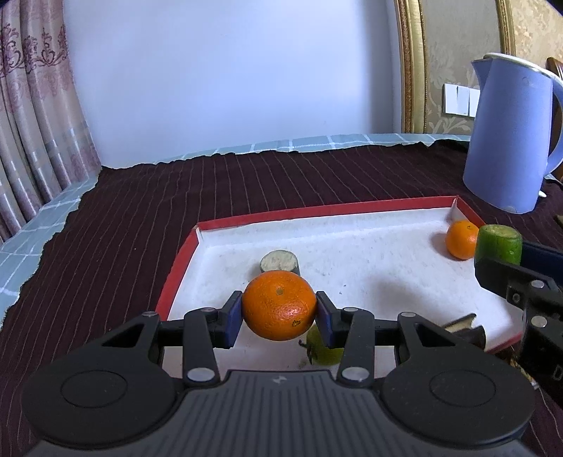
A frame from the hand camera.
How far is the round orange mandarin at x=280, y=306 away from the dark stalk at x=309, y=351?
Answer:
0.065 m
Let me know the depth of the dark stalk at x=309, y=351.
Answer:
0.165 m
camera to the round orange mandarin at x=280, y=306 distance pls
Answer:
0.123 m
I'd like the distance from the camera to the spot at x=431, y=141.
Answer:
0.513 m
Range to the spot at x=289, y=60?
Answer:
0.672 m
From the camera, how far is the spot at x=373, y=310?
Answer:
0.204 m
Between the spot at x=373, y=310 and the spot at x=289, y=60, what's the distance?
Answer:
0.752 m
